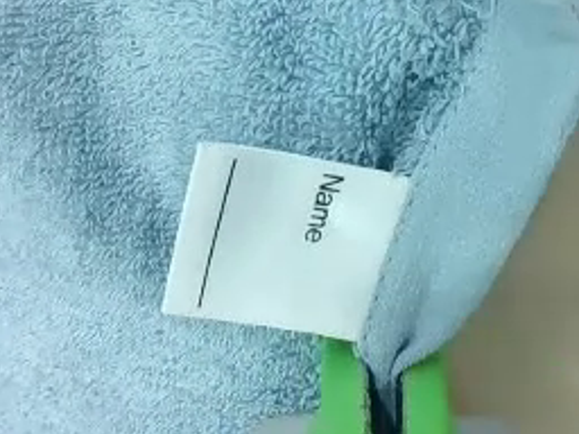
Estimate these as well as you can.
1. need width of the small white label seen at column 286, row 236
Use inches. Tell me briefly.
Somewhere near 1.4 inches.
